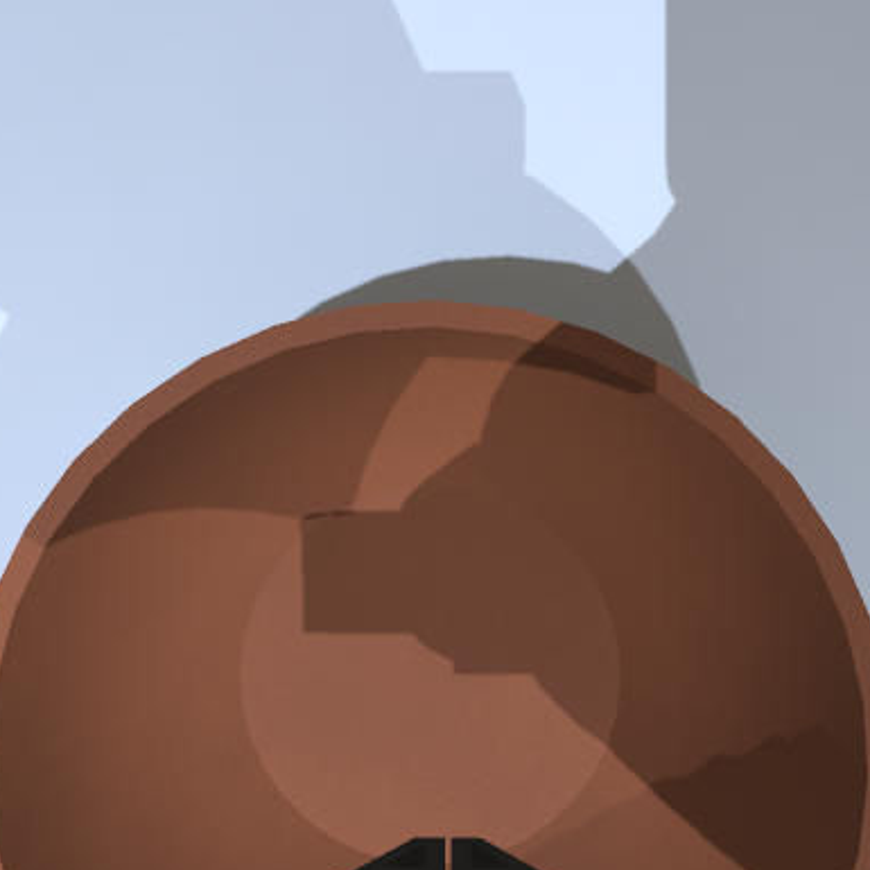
Q1. Which way should the end effector shift to line up with the surface at (227, 520), left or right?
A1. left

Q2. How far are the fingers' ends from the bowl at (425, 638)? Answer in m.
A2. 0.04

Q3. Determine the axial distance between the fingertips and the surface at (227, 520). Answer in m.
A3. 0.03

